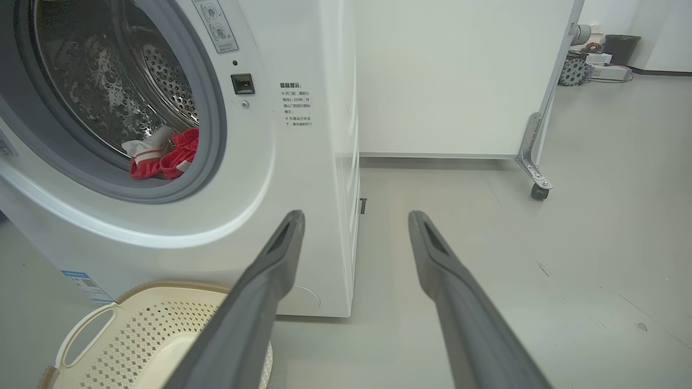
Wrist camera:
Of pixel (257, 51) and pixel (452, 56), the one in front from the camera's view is pixel (257, 51).
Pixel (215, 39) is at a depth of 26.1 centimetres.
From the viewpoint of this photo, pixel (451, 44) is 74.1 centimetres away.
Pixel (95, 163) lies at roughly 40.3 centimetres from the camera.
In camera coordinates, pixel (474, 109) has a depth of 83.9 centimetres.
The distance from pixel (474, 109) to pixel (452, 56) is 18.0 centimetres.
